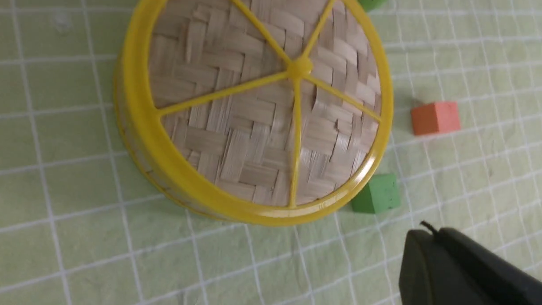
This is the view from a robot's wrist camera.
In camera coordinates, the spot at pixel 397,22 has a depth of 46.3cm.
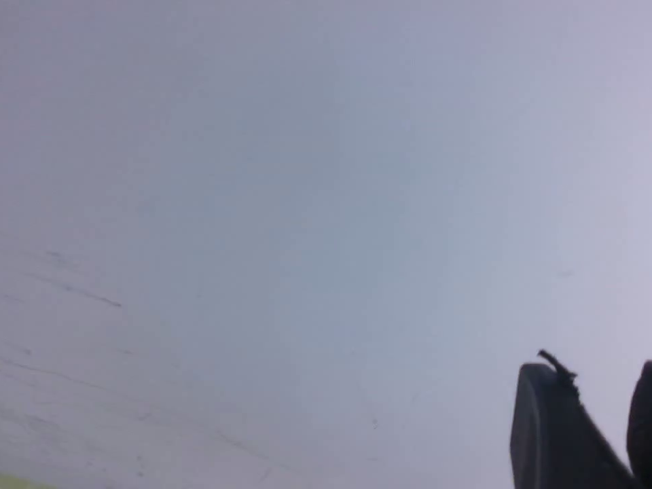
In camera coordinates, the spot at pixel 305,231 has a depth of 65.3cm.
